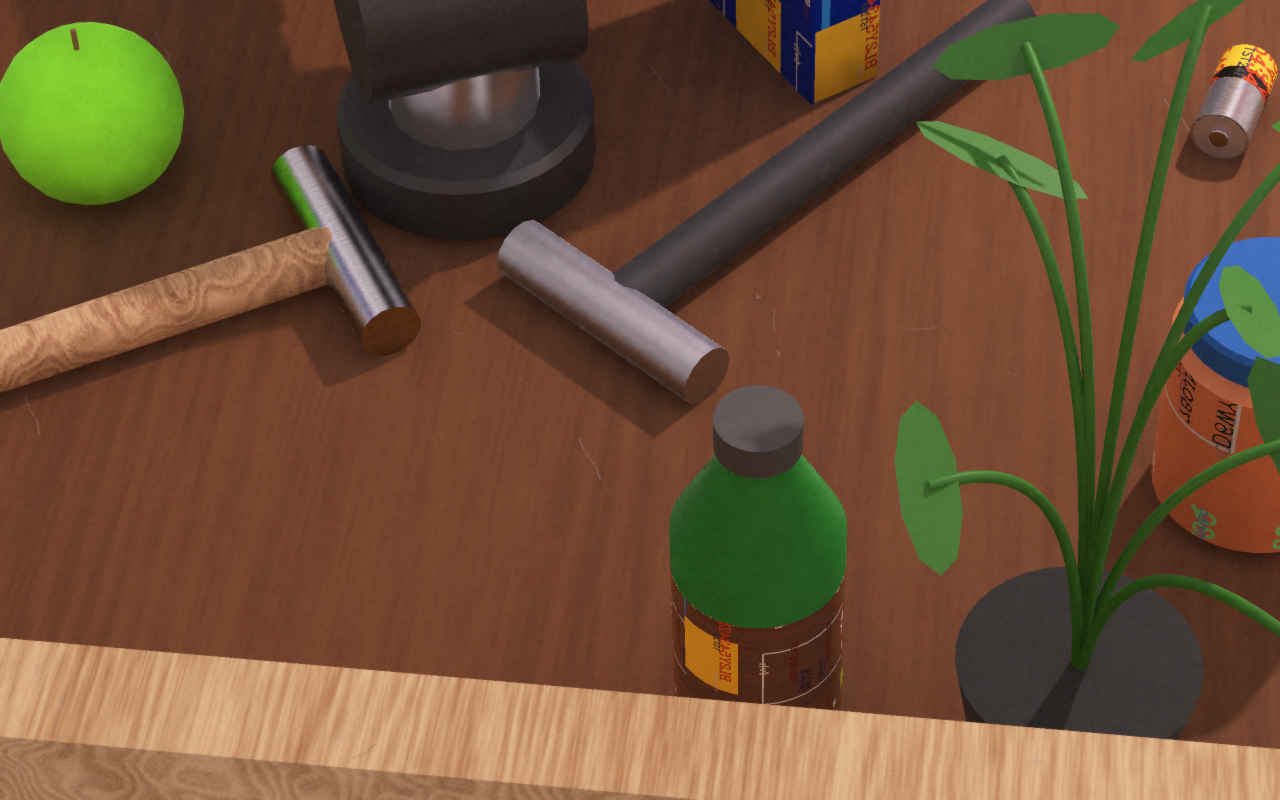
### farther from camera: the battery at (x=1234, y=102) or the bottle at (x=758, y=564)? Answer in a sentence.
In this photo, of the battery at (x=1234, y=102) and the bottle at (x=758, y=564), the more distant one is the battery.

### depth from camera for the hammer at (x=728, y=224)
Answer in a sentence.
The distance between the lens and the hammer at (x=728, y=224) is 1.31 meters.

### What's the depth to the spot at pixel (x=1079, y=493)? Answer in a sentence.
From the lens, the spot at pixel (x=1079, y=493) is about 1.02 meters away.

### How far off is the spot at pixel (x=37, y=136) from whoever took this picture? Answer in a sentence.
The distance between the lens and the spot at pixel (x=37, y=136) is 1.31 meters.

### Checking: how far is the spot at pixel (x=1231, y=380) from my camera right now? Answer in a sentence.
The spot at pixel (x=1231, y=380) lies at roughly 1.14 meters from the camera.

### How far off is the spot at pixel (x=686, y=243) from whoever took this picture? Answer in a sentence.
Seen from the camera, the spot at pixel (x=686, y=243) lies at a depth of 1.30 meters.

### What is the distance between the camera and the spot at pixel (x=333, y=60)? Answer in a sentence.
The camera sees the spot at pixel (x=333, y=60) at a depth of 1.42 meters.

